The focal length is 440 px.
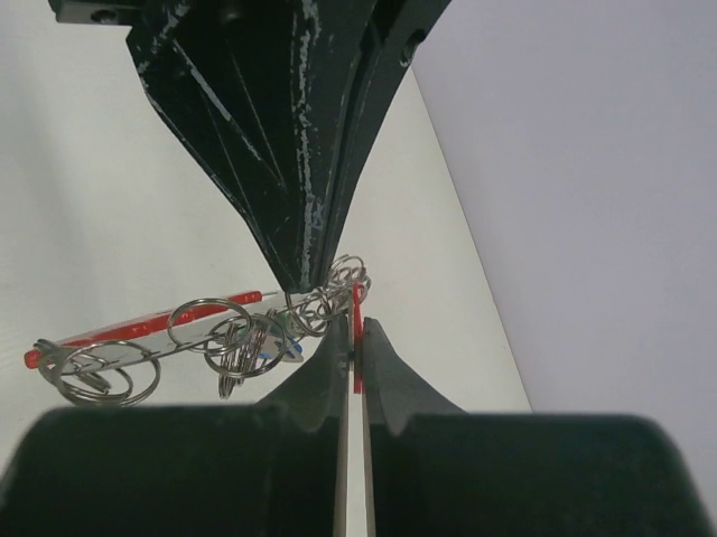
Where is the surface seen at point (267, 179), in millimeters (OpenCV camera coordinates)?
(-28, -29, 133)

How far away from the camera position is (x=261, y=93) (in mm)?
116

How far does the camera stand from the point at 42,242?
0.355 meters

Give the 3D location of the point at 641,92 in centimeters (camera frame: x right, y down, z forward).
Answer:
(36.6, -23.7, 56.2)

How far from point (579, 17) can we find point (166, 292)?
629mm

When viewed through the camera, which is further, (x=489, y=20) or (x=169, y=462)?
(x=489, y=20)

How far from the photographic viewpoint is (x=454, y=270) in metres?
0.723

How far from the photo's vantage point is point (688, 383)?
615 mm

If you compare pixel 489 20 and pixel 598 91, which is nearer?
pixel 598 91

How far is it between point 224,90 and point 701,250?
2.153ft

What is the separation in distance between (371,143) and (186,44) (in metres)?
0.056

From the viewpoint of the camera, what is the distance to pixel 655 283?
61.0 cm

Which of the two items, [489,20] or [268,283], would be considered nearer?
[268,283]

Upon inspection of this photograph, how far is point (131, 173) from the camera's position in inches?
16.28

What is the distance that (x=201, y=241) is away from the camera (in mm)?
445

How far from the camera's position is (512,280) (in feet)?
2.478

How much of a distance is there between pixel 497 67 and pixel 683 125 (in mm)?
270

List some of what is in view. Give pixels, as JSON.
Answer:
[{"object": "red band", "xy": [146, 323]}]
